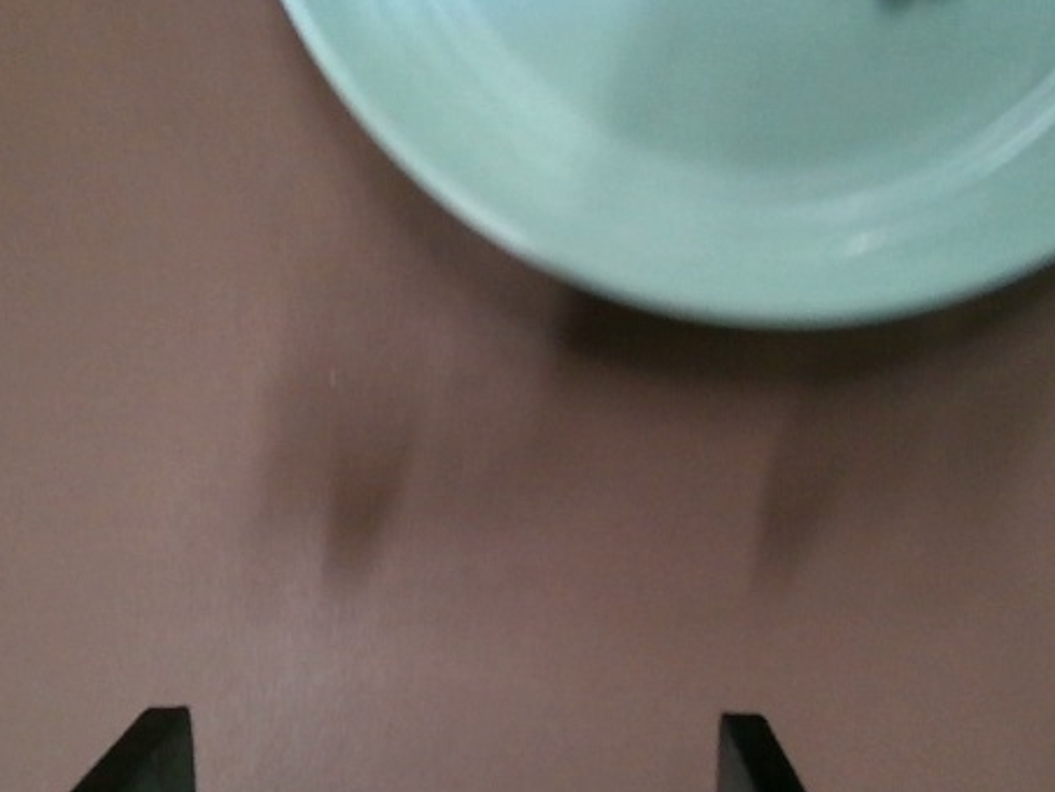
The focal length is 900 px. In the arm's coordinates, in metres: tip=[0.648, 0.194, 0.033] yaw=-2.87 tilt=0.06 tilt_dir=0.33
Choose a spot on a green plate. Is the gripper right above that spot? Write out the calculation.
Green plate: pixel (704, 124)
Going straight down, the gripper lands at: (482, 656)
Error right in the picture: about 0.047 m
Error up in the picture: about 0.113 m
Picture right, in the arm's axes = (cos(yaw), sin(yaw)) = (cos(-2.87), sin(-2.87)) = (-0.963, -0.268)
Picture up, in the arm's axes = (-sin(yaw), cos(yaw)) = (0.268, -0.963)
Move = error right * picture right + error up * picture up = 0.047 * (-0.963, -0.268) + 0.113 * (0.268, -0.963) = (-0.015, -0.121) m
Goal = tip + move = (0.648, 0.194) + (-0.015, -0.121) = (0.633, 0.073) m
Distance to move = sqrt((-0.015)^2 + (-0.121)^2) = 0.122 m
Lined up (within 0.02 m)? 0.122 >= 0.02, so no
